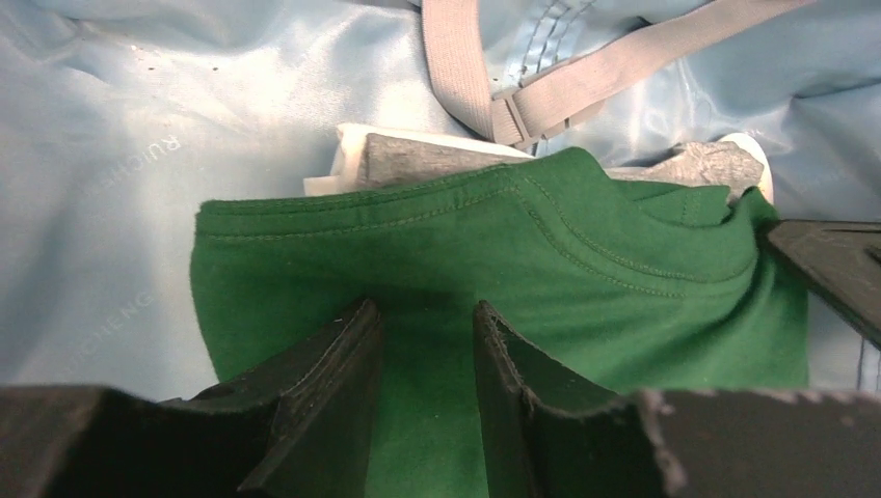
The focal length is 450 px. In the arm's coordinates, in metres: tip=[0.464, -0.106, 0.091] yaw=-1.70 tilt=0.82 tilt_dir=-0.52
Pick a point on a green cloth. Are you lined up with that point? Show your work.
Green cloth: at (622, 269)
Spot straight below the gripper: (422, 305)
Gap right in the picture ~ 0.072 m
Gap up in the picture ~ 0.009 m
Picture right, in the arm's axes = (cos(yaw), sin(yaw)) = (cos(-1.70), sin(-1.70)) = (-0.129, -0.992)
Picture up, in the arm's axes = (-sin(yaw), cos(yaw)) = (0.992, -0.129)
Move = gap right * picture right + gap up * picture up = 0.072 * (-0.129, -0.992) + 0.009 * (0.992, -0.129) = (0.000, -0.073) m
New position = tip + move = (0.464, -0.106) + (0.000, -0.073) = (0.464, -0.179) m
Length of the move = sqrt(0.000**2 + (-0.073)**2) = 0.073 m
Lined up (within 0.02 m)? 0.073 >= 0.02, so no
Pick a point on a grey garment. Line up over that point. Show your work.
Grey garment: at (402, 161)
Spot straight below the gripper: (422, 305)
Gap right in the picture ~ -0.002 m
Gap up in the picture ~ 0.047 m
Picture right, in the arm's axes = (cos(yaw), sin(yaw)) = (cos(-1.70), sin(-1.70)) = (-0.129, -0.992)
Picture up, in the arm's axes = (-sin(yaw), cos(yaw)) = (0.992, -0.129)
Move = gap right * picture right + gap up * picture up = -0.002 * (-0.129, -0.992) + 0.047 * (0.992, -0.129) = (0.047, -0.004) m
New position = tip + move = (0.464, -0.106) + (0.047, -0.004) = (0.511, -0.110) m
Length of the move = sqrt(0.047**2 + (-0.004)**2) = 0.047 m
Lined up before the move (within 0.02 m)? 0.047 >= 0.02, so no
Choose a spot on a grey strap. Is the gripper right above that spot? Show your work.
Grey strap: at (533, 111)
Spot straight below the gripper: (422, 305)
Gap right in the picture ~ 0.077 m
Gap up in the picture ~ 0.076 m
Picture right, in the arm's axes = (cos(yaw), sin(yaw)) = (cos(-1.70), sin(-1.70)) = (-0.129, -0.992)
Picture up, in the arm's axes = (-sin(yaw), cos(yaw)) = (0.992, -0.129)
Move = gap right * picture right + gap up * picture up = 0.077 * (-0.129, -0.992) + 0.076 * (0.992, -0.129) = (0.065, -0.086) m
New position = tip + move = (0.464, -0.106) + (0.065, -0.086) = (0.529, -0.192) m
Length of the move = sqrt(0.065**2 + (-0.086)**2) = 0.108 m
Lined up (within 0.02 m)? 0.108 >= 0.02, so no
